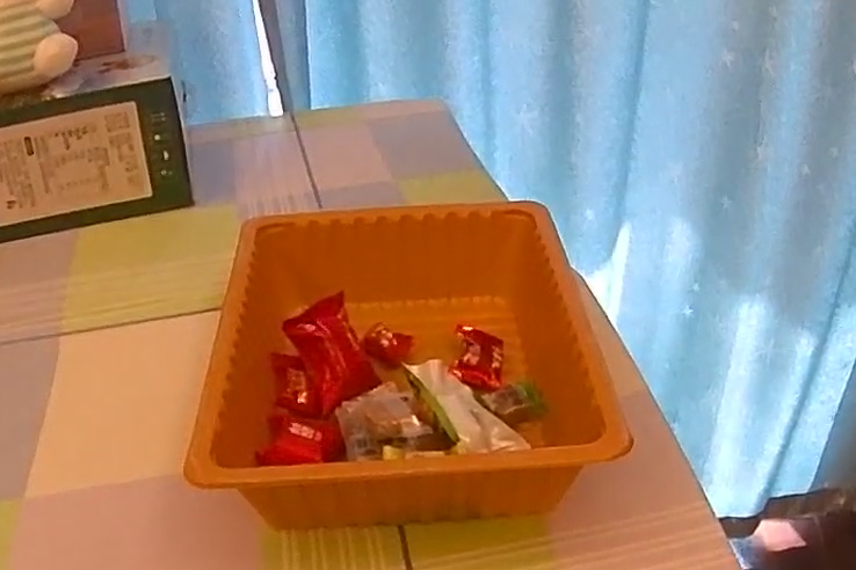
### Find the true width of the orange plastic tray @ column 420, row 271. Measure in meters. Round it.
I'd say 0.22 meters.

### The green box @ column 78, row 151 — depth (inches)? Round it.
Maybe 29 inches.

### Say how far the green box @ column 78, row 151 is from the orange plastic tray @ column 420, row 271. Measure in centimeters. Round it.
Looks like 34 centimeters.

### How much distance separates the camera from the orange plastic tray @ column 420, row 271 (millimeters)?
About 621 millimeters from the camera.

